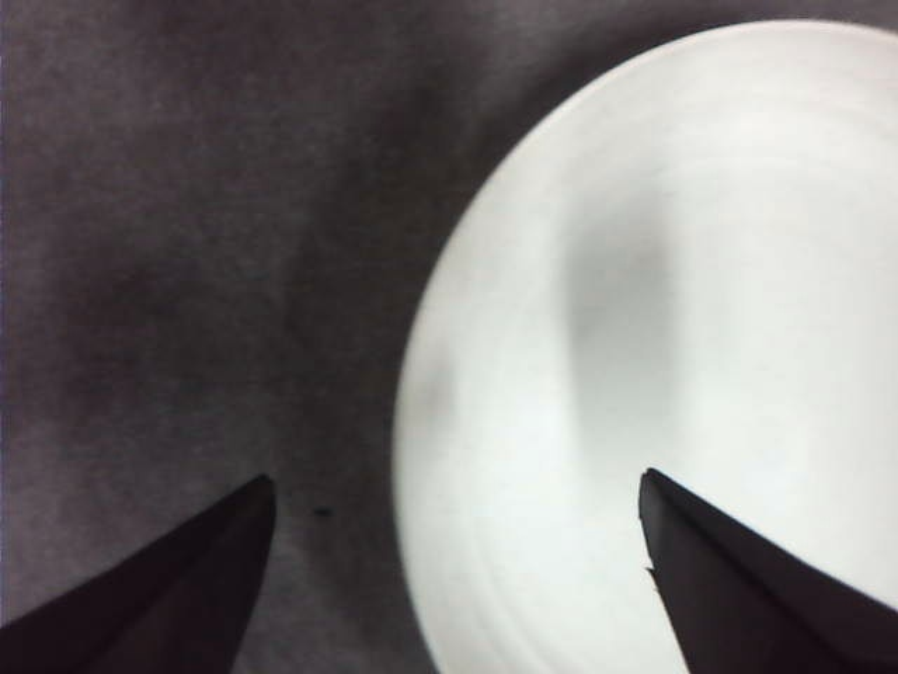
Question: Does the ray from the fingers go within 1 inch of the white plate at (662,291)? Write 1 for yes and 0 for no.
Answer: 0

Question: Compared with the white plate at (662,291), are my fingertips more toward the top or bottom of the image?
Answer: bottom

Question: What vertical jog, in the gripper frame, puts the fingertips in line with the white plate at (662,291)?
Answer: up: 0.023 metres

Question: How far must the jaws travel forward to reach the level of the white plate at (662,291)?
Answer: 0.059 metres

